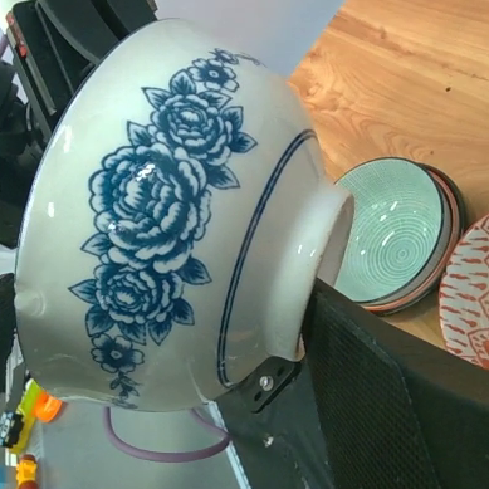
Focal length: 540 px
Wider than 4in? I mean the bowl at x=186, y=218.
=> no
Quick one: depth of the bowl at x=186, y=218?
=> 11.2cm.
